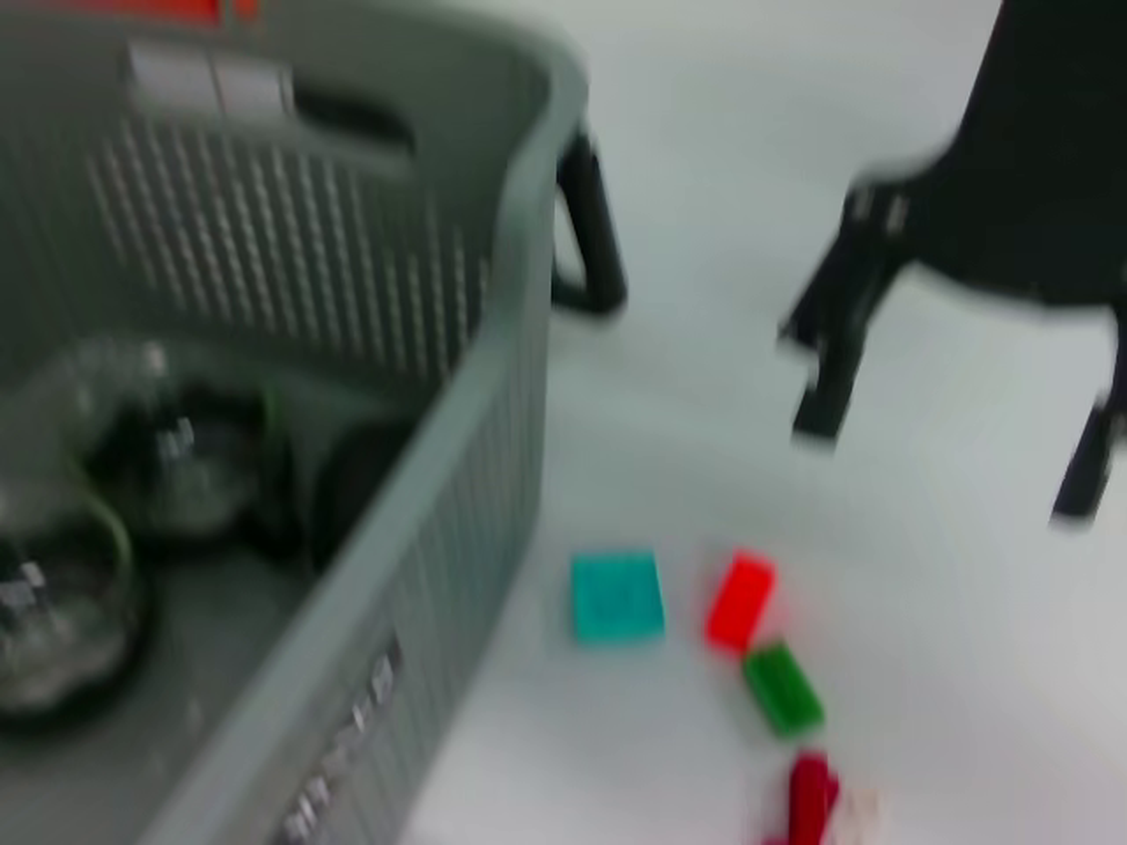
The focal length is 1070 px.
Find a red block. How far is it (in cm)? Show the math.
Position in the image: (740, 601)
Endpoints: (722, 646), (758, 558)
Size in pixels = √((758 - 722)² + (646 - 558)²) = 95 px
Actual size ≈ 3.4 cm
Depth = focal length × actual size / size in pixels = 1070 × 3.4 / 95 = 38.3 cm
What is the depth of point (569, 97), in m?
0.28
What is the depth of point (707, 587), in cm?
39.9
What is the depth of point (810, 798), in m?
0.34
